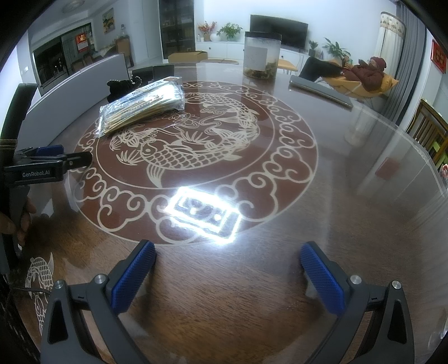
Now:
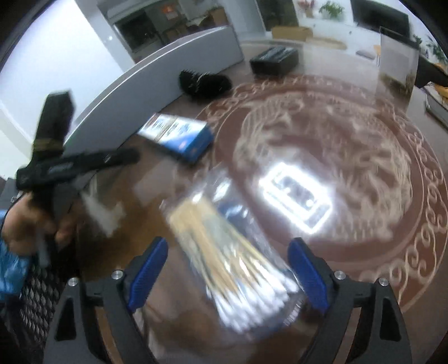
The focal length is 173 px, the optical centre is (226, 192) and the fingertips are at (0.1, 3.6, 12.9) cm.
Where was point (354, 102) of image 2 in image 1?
[209, 92]
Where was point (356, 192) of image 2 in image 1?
[200, 139]
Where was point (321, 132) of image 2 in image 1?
[174, 115]
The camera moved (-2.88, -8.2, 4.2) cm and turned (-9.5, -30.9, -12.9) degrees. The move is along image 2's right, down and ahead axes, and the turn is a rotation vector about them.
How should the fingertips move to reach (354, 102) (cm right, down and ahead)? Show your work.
Match in image 1: (209, 92)
Lens distortion: too large to triangulate
Depth ~ 16.5 cm
Right of the camera ~ 17.6 cm
Down from the camera ~ -12.3 cm
Offset = (right, down, depth) - fingertips = (17.6, -12.3, 16.5) - (0.1, 3.6, 12.9) = (17.5, -15.9, 3.6) cm
Is that point where the fingertips would close? no
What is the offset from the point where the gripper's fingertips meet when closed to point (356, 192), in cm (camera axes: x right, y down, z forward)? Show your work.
Match in image 1: (200, 139)
Lens distortion: significant, but it mostly cancels in the depth
With the camera's turn undone = (200, 139) rotated by (9.5, 30.9, 12.9) degrees = (317, 105)
Disparity in y = 105 - 192 = -87 px
Pixels from centre = 105 - 192 = -87 px
Depth = (focal length * move down - pixels from centre * move ahead) / disparity = (173 * (-8.2) - (-87) * 4.2) / (-87) = (-1418.6 - (-365.4)) / (-87) = -1053.2 / (-87) = 12.1 cm
Right of the camera ~ 11.5 cm
Down from the camera ~ 0.0 cm
Offset = (right, down, depth) - fingertips = (11.5, 0.0, 12.1) - (0.1, 3.6, 12.9) = (11.4, -3.6, -0.8) cm
Is that point where the fingertips would close? no
